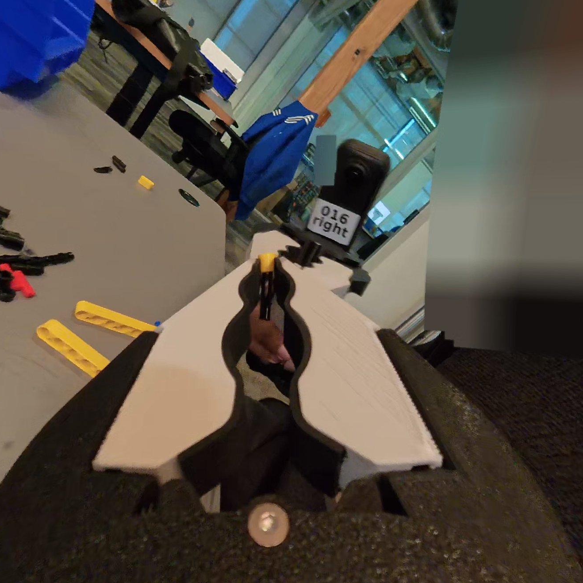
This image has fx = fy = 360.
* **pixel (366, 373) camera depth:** 8.3 centimetres
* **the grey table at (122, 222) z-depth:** 29.9 centimetres
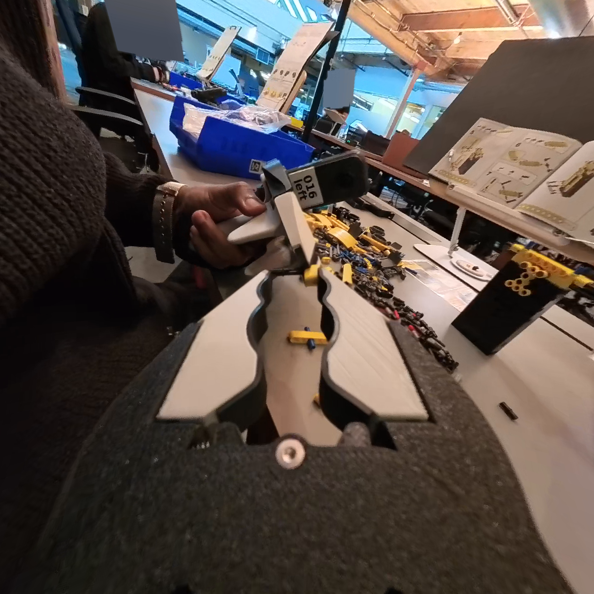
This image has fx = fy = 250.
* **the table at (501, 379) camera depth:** 27.8 centimetres
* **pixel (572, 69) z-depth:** 41.7 centimetres
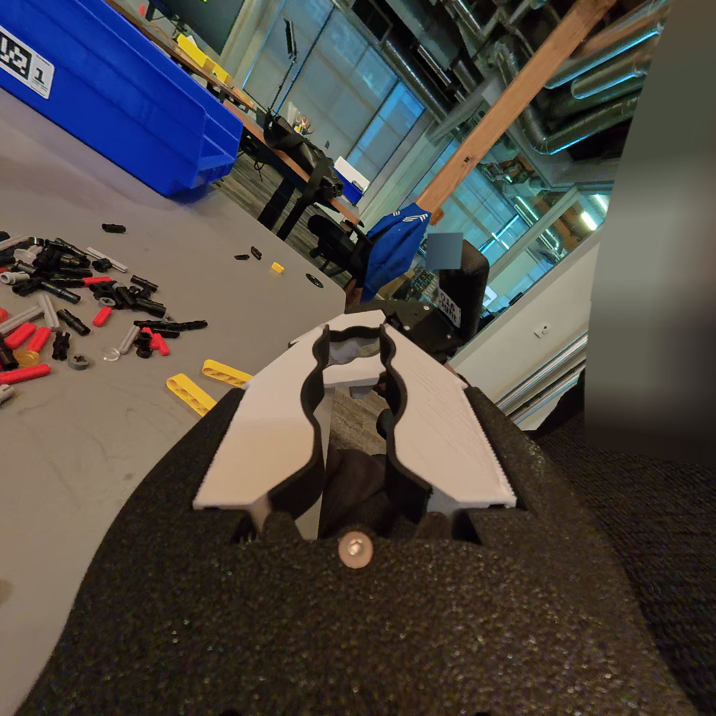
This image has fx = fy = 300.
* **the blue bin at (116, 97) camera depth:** 28.2 centimetres
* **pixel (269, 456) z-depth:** 7.3 centimetres
